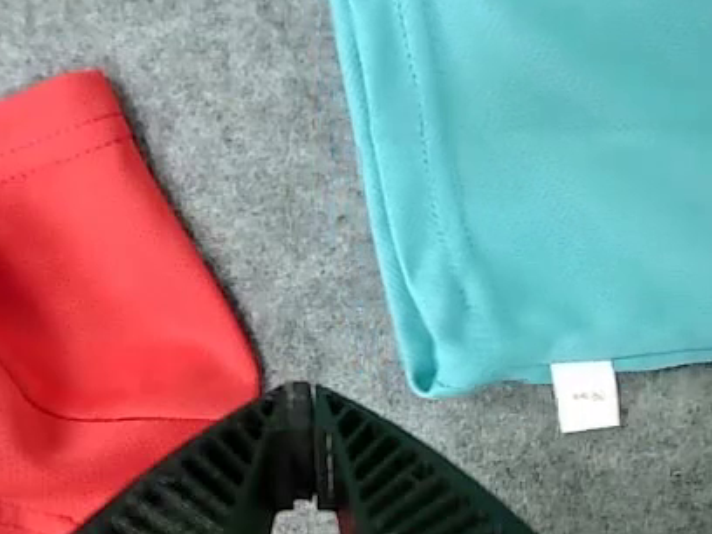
How far does the camera sit from the small white tag?
=> 0.212 metres
How wide must the gripper open to fit around the small white tag?
=> 0.016 metres
Please compute the straight-line distance between the small white tag at 585,386 and the teal jersey shirt at 636,84.
=> 0.079 metres
